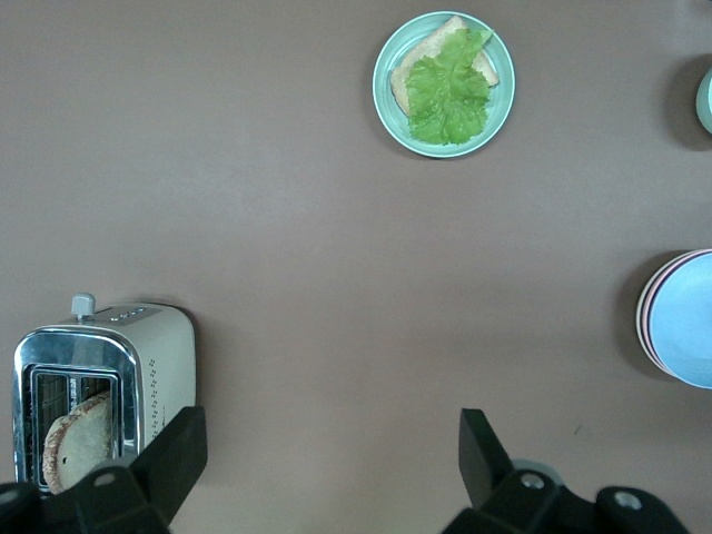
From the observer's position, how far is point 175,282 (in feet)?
2.151

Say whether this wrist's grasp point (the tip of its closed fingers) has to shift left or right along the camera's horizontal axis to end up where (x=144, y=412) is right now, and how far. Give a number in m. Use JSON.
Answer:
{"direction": "left", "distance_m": 0.246}

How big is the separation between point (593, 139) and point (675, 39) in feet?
0.581

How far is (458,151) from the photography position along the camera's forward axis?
61.7 cm

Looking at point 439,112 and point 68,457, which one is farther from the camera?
point 439,112

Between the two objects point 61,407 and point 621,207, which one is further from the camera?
point 621,207

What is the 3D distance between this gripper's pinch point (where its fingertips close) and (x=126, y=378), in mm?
421

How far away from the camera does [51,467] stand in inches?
17.74

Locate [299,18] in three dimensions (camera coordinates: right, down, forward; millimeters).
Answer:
(-86, -366, 618)

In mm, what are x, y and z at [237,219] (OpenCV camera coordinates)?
(-183, -78, 645)

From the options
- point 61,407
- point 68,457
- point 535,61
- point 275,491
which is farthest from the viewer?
point 275,491

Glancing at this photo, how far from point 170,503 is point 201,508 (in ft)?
2.220

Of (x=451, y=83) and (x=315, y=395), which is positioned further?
(x=315, y=395)

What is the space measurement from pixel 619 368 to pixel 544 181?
310 millimetres

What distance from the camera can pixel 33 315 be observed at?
2.176 feet

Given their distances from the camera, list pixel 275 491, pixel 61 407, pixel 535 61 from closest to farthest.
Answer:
pixel 61 407 → pixel 535 61 → pixel 275 491

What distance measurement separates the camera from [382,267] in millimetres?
648

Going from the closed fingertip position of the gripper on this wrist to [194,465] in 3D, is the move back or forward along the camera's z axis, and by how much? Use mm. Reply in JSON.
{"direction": "back", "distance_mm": 21}

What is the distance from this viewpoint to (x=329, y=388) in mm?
667

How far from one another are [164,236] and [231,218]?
4.24 inches

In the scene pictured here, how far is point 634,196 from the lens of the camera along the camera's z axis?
634 millimetres

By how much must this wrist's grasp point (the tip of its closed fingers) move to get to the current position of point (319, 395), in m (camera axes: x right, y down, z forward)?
(-0.051, 0.130, 0.504)

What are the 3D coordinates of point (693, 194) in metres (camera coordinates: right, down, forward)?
(0.495, -0.115, 0.633)

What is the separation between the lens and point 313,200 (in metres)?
0.641

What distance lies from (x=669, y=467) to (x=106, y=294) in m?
0.918

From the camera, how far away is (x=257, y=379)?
668 mm

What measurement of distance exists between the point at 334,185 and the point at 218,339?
295 millimetres
